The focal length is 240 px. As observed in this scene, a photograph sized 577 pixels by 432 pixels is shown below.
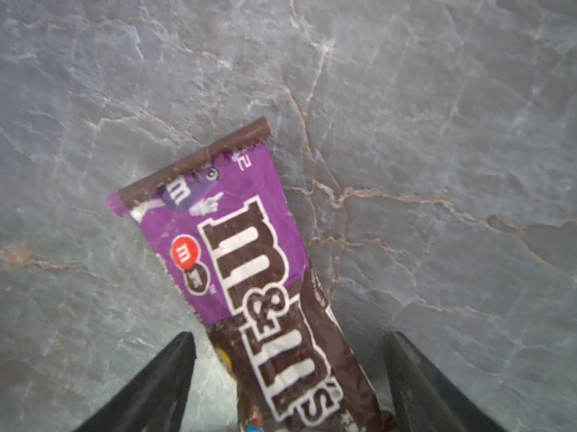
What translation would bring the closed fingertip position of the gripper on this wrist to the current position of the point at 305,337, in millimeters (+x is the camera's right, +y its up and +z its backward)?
(6, 10, 14)

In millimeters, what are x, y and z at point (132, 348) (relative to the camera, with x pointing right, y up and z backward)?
(-72, -57, -113)

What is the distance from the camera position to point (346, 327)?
101 mm

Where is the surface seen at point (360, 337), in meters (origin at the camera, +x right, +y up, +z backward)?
(0.029, -0.046, -0.101)

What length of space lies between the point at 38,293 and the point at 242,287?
0.357 ft

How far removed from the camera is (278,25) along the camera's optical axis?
0.09m

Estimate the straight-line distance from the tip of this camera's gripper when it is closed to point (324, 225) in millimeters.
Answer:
47

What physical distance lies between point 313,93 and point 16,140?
13.5 centimetres

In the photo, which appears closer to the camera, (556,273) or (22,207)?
(556,273)

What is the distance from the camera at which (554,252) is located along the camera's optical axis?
0.09 metres

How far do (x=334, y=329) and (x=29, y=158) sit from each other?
0.489 ft

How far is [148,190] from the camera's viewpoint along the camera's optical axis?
0.09 meters

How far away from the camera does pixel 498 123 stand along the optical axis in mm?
87

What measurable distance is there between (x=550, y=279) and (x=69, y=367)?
20.9cm

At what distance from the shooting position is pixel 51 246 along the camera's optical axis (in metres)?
0.11

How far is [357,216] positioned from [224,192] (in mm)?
51

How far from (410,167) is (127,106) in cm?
11.7

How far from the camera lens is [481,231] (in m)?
0.09

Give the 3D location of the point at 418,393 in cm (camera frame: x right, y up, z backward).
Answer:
(3.9, -4.9, -7.3)

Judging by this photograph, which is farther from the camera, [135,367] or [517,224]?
[135,367]

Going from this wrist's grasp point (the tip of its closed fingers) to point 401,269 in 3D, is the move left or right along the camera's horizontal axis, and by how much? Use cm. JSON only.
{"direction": "right", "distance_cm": 4.4}

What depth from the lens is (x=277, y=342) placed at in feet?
0.27

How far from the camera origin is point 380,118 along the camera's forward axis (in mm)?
91

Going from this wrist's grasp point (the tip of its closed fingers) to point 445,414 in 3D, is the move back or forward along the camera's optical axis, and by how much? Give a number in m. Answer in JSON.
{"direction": "back", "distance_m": 0.036}
